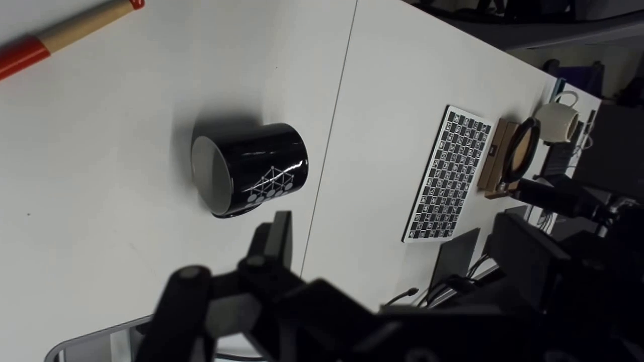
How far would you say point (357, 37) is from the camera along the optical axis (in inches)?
19.43

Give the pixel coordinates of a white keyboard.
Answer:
(448, 176)

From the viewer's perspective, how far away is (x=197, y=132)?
0.381 m

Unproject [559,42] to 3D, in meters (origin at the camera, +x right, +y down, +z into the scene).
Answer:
(0.536, -0.313, 0.834)

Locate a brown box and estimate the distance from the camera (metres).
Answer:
[495, 156], 0.918 metres

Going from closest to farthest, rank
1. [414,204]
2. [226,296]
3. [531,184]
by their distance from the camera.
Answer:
[226,296], [414,204], [531,184]

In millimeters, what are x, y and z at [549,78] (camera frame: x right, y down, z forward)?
(680, -307, 1102)

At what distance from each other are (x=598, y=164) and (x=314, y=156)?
112.56 inches

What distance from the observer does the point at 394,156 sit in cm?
64.9

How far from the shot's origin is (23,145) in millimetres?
287

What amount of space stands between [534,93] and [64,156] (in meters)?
1.120

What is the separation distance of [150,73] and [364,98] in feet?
0.994

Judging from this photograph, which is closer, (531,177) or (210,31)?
(210,31)

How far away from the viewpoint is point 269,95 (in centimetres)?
42.8

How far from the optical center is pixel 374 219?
0.673 metres

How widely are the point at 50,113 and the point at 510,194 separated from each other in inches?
44.25

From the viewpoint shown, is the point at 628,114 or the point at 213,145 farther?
the point at 628,114

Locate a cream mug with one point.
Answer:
[556, 120]

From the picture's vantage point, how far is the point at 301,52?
1.440 ft

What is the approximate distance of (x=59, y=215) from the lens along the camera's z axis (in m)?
0.319
